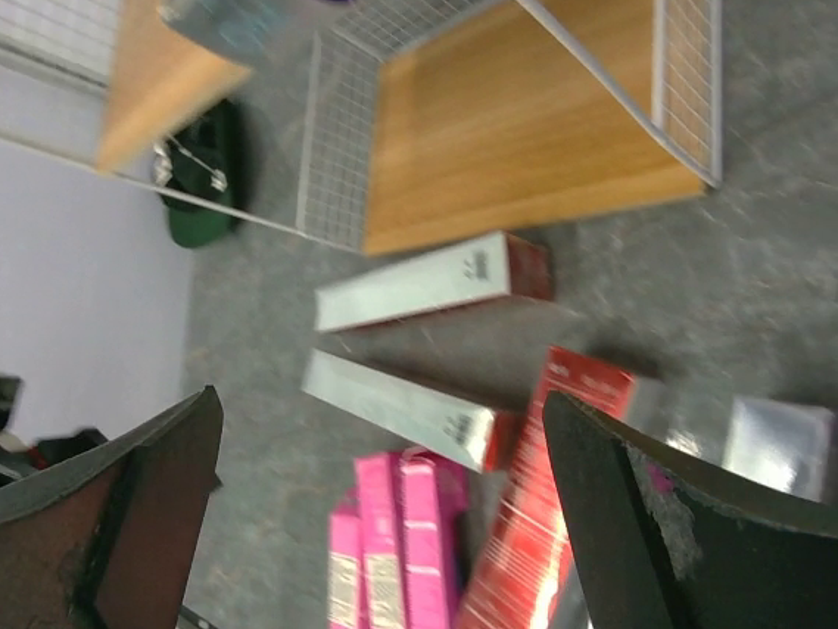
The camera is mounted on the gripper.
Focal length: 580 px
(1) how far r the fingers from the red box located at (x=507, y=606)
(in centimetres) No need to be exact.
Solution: 25
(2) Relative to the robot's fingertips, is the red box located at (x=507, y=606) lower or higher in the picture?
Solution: lower
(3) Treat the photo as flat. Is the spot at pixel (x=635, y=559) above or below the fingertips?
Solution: below
